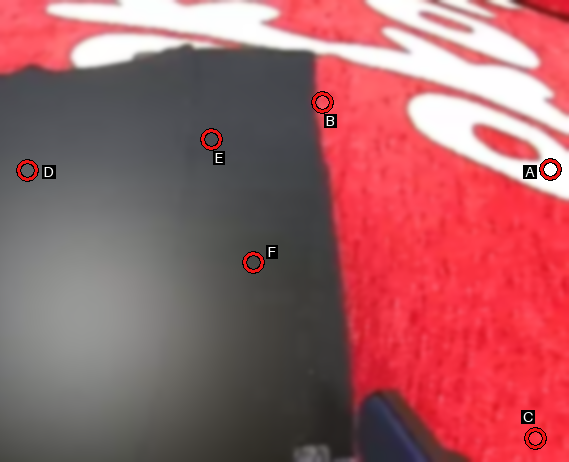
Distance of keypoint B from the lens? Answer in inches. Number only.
11.3
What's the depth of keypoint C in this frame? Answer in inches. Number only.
7.6
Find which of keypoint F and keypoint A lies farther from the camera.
keypoint A
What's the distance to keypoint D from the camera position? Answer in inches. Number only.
6.2
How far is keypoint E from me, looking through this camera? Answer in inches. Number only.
6.7
